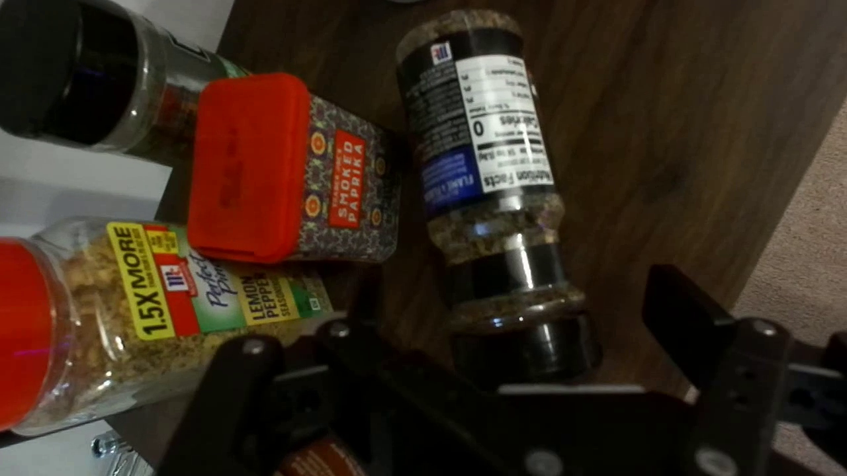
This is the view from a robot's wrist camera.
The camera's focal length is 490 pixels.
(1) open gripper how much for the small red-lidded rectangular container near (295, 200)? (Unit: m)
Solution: Roughly 0.060 meters
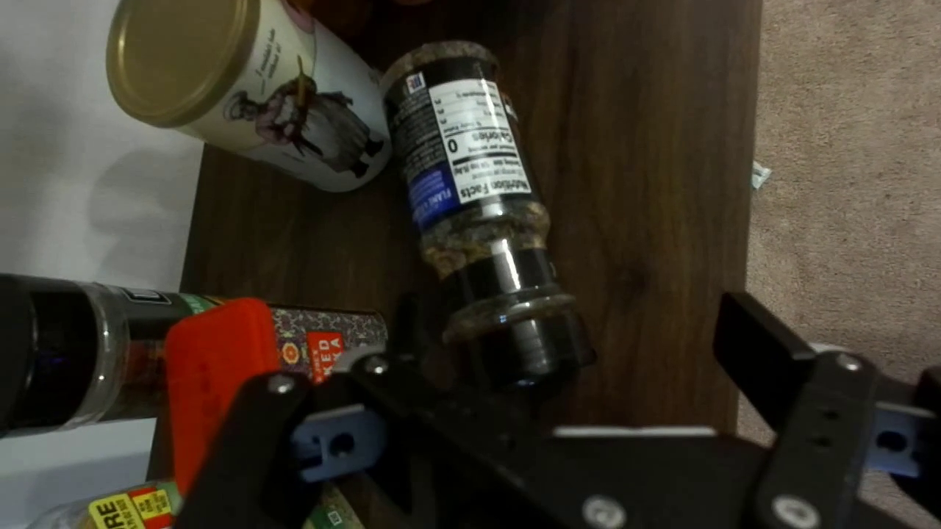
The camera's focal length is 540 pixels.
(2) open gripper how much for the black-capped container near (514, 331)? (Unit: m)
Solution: Roughly 0.045 meters
